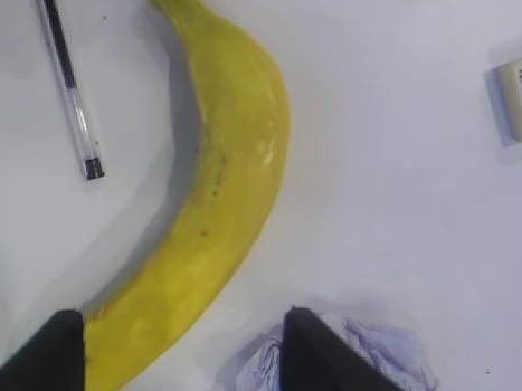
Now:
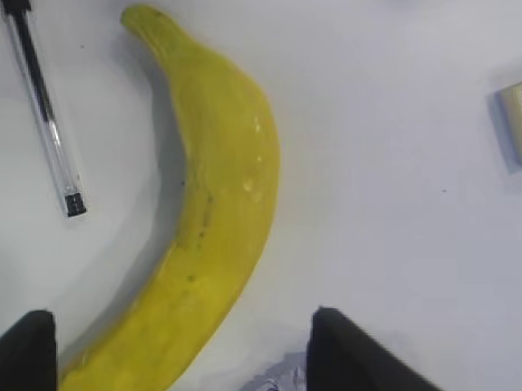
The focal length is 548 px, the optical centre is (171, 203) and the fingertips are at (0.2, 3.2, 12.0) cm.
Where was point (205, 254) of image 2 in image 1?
[217, 211]
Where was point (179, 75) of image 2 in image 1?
[197, 44]
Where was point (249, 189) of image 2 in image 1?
[260, 151]
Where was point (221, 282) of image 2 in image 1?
[232, 237]
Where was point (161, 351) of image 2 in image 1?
[175, 302]
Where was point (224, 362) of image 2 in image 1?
[230, 320]
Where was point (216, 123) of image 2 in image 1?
[231, 89]
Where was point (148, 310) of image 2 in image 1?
[162, 264]
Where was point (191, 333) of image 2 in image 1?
[204, 285]
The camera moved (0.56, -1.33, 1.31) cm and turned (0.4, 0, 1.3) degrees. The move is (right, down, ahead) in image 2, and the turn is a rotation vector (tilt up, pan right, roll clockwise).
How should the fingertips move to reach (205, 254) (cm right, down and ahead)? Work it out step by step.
Match in image 1: (217, 211)
Lens distortion: small
Corrected for the turn = (217, 211) rotated by (-0.4, 0, -1.3) degrees = (217, 214)
Shift in y = 214 - 254 = -40 px
Pixels from centre = 214 - 203 = 11 px
Depth = (focal length * move down - pixels from centre * move ahead) / shift = (548 * (-1.33) - 11 * 1.31) / (-40) = (-728.84 - 14.41) / (-40) = -743.25 / (-40) = 18.6 cm
Right of the camera = (x - centre x) * depth / focal length = (205 - 171) * 18.6 / 548 = 1.2 cm
Down from the camera = (y - centre y) * depth / focal length = (254 - 203) * 18.6 / 548 = 1.7 cm
Offset = (right, down, depth) - fingertips = (1.2, 1.7, 18.6) - (0.2, 3.2, 12.0) = (1.0, -1.5, 6.6) cm
Would closing now pinch that exact spot? no
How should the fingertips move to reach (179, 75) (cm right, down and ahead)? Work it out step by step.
Match in image 1: (197, 44)
Lens distortion: small
Corrected for the turn = (197, 44) rotated by (-0.4, 0, -1.3) degrees = (193, 48)
Shift in y = 48 - 75 = -27 px
Pixels from centre = 48 - 203 = -155 px
Depth = (focal length * move down - pixels from centre * move ahead) / shift = (548 * (-1.33) - (-155) * 1.31) / (-27) = (-728.84 - (-203.05)) / (-27) = -525.79 / (-27) = 19.5 cm
Right of the camera = (x - centre x) * depth / focal length = (179 - 171) * 19.5 / 548 = 0.3 cm
Down from the camera = (y - centre y) * depth / focal length = (75 - 203) * 19.5 / 548 = -4.6 cm
Offset = (right, down, depth) - fingertips = (0.3, -4.6, 19.5) - (0.2, 3.2, 12.0) = (0.1, -7.8, 7.5) cm
Would closing now pinch that exact spot? no
